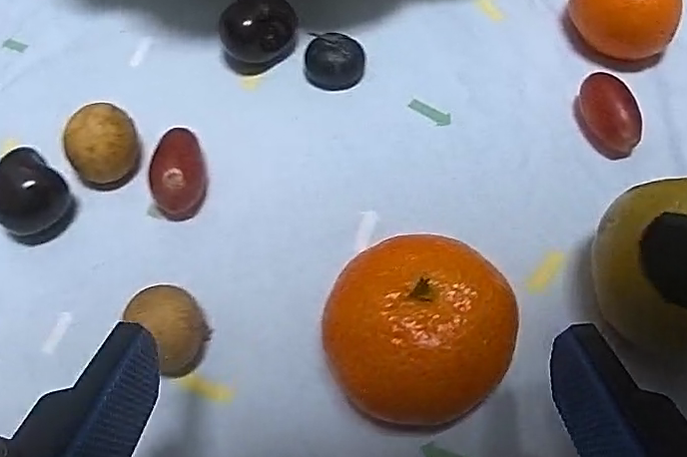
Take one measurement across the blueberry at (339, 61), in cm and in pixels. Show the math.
Physical size ≈ 2.1 cm
Edges: (304, 61), (365, 61)
Size in pixels = 365 − 304 = 61 px
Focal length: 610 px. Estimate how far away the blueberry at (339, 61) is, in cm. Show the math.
Depth = focal length × physical size / size in pixels = 610 × 2.1 / 61 = 21.0 cm
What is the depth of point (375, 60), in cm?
21.8
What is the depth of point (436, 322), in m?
0.126
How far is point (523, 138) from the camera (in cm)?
19.5
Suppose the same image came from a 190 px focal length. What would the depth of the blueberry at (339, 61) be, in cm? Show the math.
Depth = focal length × physical size / size in pixels = 190 × 2.1 / 61 = 6.5 cm
